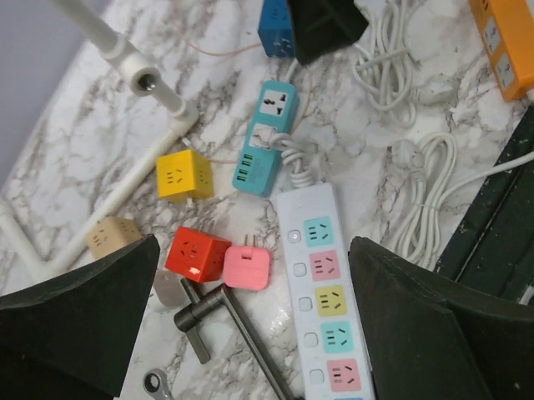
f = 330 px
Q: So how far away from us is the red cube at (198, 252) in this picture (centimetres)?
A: 41.8 centimetres.
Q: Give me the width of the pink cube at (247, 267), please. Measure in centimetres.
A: 6.5 centimetres.
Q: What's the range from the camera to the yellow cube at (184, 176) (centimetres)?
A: 44.3 centimetres.
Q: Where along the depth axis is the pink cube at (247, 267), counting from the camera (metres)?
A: 0.441 metres.
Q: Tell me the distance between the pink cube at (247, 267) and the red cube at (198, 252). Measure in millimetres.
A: 69 millimetres.
